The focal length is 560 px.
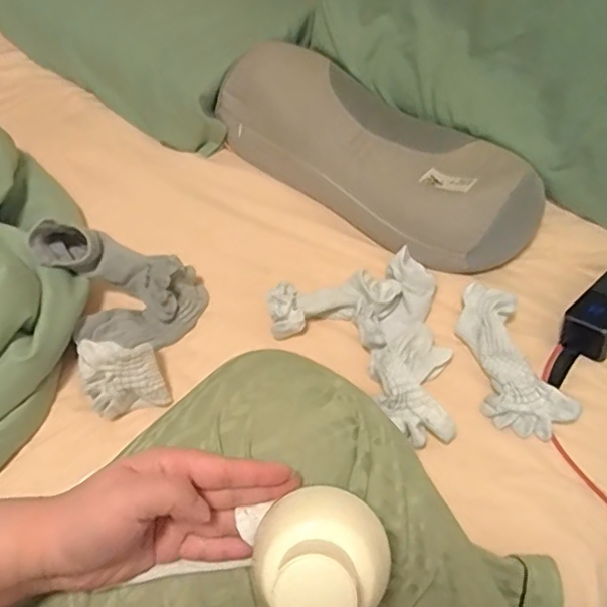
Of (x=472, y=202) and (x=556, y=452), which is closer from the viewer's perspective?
(x=556, y=452)

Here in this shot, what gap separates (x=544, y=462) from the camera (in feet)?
1.872

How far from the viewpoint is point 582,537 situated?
0.535m

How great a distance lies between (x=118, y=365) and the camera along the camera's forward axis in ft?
1.859

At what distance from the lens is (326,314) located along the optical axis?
67.4 centimetres

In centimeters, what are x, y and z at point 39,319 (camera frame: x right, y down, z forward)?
(-27.7, 1.6, 59.1)

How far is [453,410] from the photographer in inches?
23.72

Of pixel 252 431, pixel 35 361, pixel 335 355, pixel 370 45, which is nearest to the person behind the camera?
pixel 252 431

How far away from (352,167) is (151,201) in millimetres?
298

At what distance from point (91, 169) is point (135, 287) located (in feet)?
0.960

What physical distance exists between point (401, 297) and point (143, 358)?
299 mm

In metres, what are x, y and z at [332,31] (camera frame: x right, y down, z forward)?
(0.042, -0.402, 0.831)

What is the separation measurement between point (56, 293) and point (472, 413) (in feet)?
1.541

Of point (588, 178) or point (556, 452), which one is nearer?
point (556, 452)

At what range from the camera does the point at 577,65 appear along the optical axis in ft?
2.182

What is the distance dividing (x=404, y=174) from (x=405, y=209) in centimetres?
4.5

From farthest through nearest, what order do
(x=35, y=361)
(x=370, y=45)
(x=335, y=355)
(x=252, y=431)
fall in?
(x=370, y=45) > (x=335, y=355) > (x=35, y=361) > (x=252, y=431)

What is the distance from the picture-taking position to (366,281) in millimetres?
676

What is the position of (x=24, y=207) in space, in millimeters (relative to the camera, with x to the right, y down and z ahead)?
(-369, -127, 744)

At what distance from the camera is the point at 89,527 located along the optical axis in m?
0.304

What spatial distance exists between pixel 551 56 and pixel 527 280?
0.895 ft

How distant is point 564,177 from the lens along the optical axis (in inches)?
28.58
